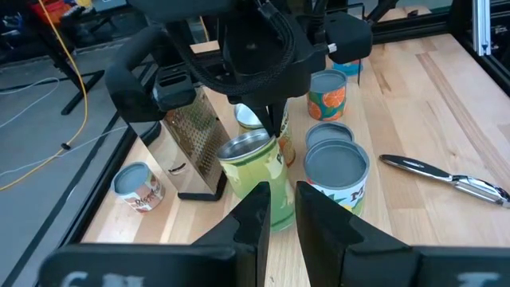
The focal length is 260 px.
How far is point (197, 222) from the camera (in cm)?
39.8
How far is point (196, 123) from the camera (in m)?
0.373
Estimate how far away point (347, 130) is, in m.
0.355
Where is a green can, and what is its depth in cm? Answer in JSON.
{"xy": [255, 172], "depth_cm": 25.6}
